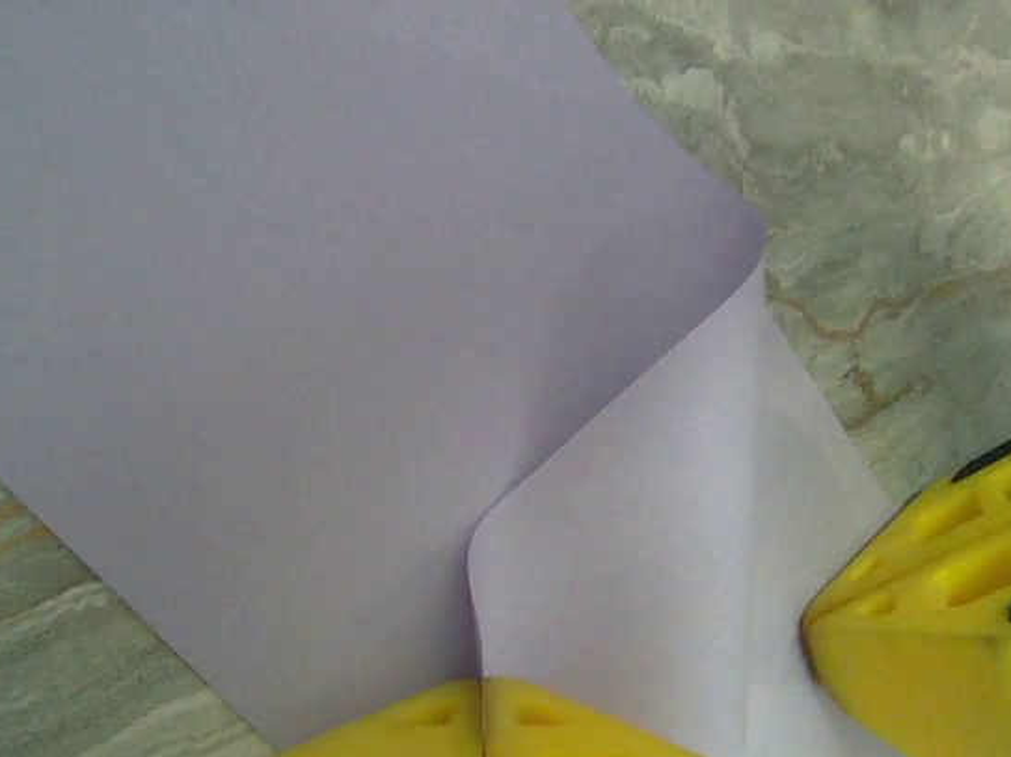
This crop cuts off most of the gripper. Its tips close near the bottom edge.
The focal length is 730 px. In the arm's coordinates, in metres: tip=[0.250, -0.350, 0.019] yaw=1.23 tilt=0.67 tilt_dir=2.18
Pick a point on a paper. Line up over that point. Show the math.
Paper: at (263, 283)
Spot straight below the gripper: (469, 715)
Offset right in the image: about -0.028 m
Offset up in the image: about 0.054 m
Image right, in the arm's axes = (cos(yaw), sin(yaw)) = (cos(1.23), sin(1.23)) = (0.334, 0.942)
Image up, in the arm's axes = (-sin(yaw), cos(yaw)) = (-0.942, 0.334)
Move = offset right * image right + offset up * image up = -0.028 * (0.334, 0.942) + 0.054 * (-0.942, 0.334) = (-0.060, -0.008) m
New position = tip + move = (0.250, -0.350) + (-0.060, -0.008) = (0.190, -0.358) m
Length of the move = sqrt((-0.060)^2 + (-0.008)^2) = 0.061 m
Lined up before moving (within 0.02 m)? 0.061 >= 0.02, so no
